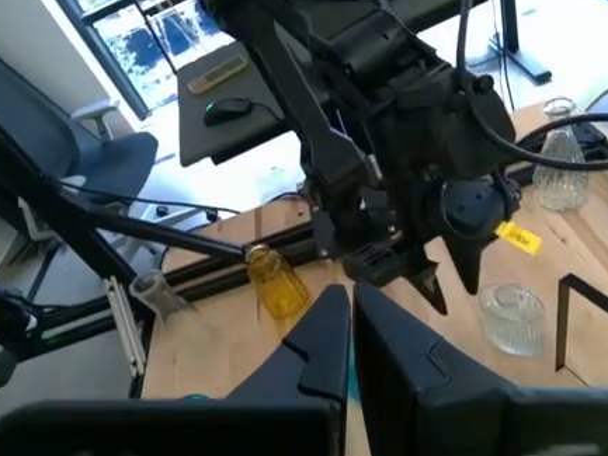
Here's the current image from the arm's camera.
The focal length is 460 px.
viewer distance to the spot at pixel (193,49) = 3290 mm
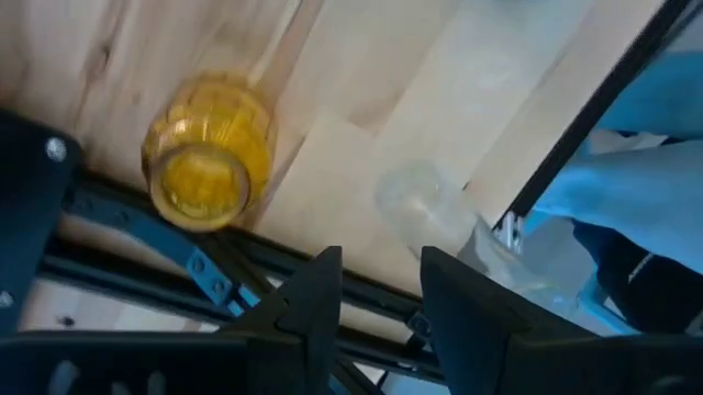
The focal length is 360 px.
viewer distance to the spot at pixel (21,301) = 218 mm
